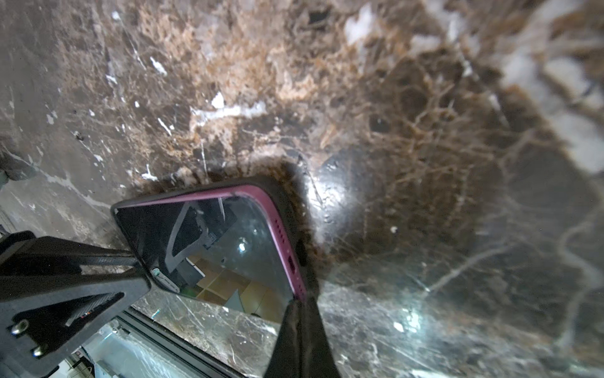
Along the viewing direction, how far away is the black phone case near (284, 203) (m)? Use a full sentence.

The camera depth at the black phone case near (284, 203) is 0.092 m.

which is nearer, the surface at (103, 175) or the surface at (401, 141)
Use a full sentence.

Between the surface at (401, 141) and the surface at (103, 175), the nearer to the camera turns out to be the surface at (401, 141).

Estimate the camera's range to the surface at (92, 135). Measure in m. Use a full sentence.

The camera sees the surface at (92, 135) at a depth of 0.146 m.

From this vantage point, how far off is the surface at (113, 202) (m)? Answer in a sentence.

The distance between the camera and the surface at (113, 202) comes out to 0.174 m.

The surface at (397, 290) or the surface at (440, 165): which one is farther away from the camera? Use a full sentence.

From the camera's viewpoint, the farther of the surface at (397, 290) and the surface at (440, 165) is the surface at (397, 290).

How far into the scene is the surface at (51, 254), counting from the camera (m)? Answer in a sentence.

The distance between the camera and the surface at (51, 254) comes out to 0.151 m.

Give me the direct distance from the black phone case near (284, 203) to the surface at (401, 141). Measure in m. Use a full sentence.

The real-world distance between the black phone case near (284, 203) and the surface at (401, 141) is approximately 0.050 m.

